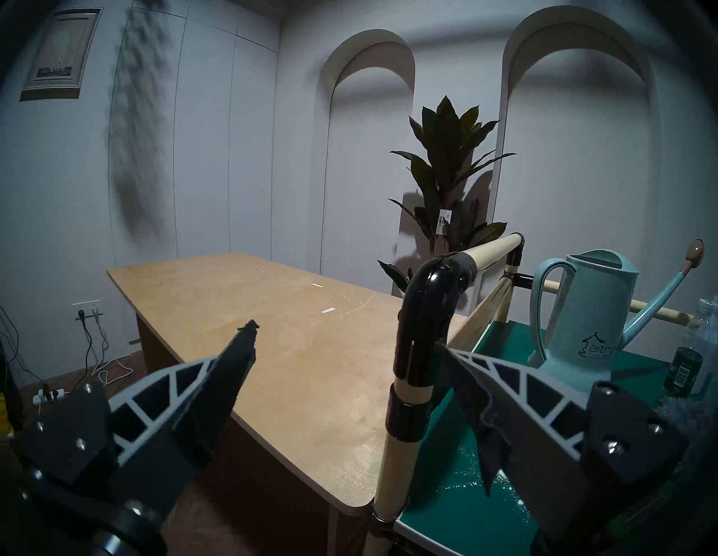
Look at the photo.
1. depth of the rail post seen at x=421, y=334
Measure in centimetres. No need to be exact. Spell it out.
seventeen centimetres
2. Which has the lower depth value, the spot at pixel x=371, y=497 or the spot at pixel x=534, y=78?
the spot at pixel x=371, y=497
3. What's the camera's distance to the spot at pixel x=280, y=157? Measure in centimetres. No need to be exact. Spell it out.
two hundred twenty-one centimetres
4. please estimate depth for the spot at pixel x=473, y=410
Measure in centimetres. No need to be exact. Spell it out.
nine centimetres
5. Which is further off, the spot at pixel x=244, y=465 or the spot at pixel x=193, y=368?
the spot at pixel x=244, y=465
6. How far is it from the spot at pixel x=371, y=497 over to the rail post seen at x=421, y=334? Measure in centimetres. No need to be exact. Spell it out.
twenty centimetres
7. How far off is the spot at pixel x=580, y=412 from whoever took this picture? Measure in centimetres. No need to be exact. Spell it out.
six centimetres
